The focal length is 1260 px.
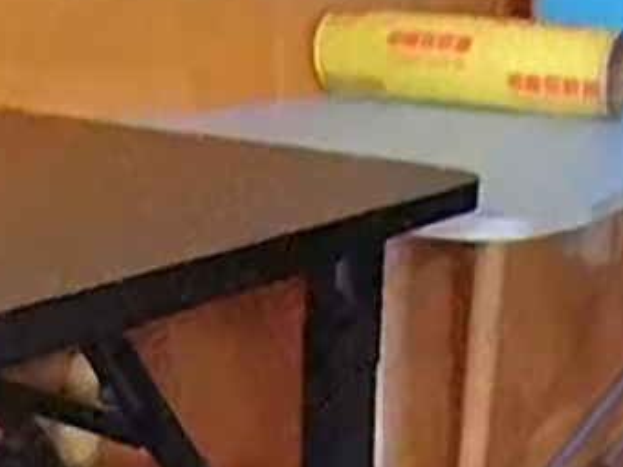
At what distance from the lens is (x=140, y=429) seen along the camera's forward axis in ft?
2.47

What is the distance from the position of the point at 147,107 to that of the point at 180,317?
64.3cm

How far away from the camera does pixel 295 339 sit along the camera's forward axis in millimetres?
672

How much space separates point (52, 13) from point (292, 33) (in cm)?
24.1

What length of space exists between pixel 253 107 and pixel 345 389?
0.70 meters

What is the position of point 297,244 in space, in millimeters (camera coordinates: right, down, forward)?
(-7, 6, 654)

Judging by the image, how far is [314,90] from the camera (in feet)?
4.32

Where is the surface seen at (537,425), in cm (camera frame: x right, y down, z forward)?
(29.8, 25.4, 164.0)

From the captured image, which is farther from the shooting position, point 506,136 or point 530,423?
point 530,423

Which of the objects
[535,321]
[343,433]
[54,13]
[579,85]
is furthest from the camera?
[535,321]

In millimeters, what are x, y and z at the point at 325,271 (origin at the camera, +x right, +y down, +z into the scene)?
(7, 20, 657)

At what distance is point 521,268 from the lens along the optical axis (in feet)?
4.80

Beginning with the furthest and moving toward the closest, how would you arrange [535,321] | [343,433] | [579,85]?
[535,321]
[579,85]
[343,433]

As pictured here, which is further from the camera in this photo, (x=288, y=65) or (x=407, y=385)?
(x=407, y=385)

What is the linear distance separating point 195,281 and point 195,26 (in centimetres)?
65.1

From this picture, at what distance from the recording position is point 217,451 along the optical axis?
72.7 cm

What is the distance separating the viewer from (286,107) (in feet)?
4.38

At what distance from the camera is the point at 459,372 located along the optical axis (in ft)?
5.12

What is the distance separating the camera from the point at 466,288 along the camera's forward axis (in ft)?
4.89

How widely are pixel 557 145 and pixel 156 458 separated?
63.4 cm

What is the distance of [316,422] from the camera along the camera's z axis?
0.69 metres

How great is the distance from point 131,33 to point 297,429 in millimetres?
713
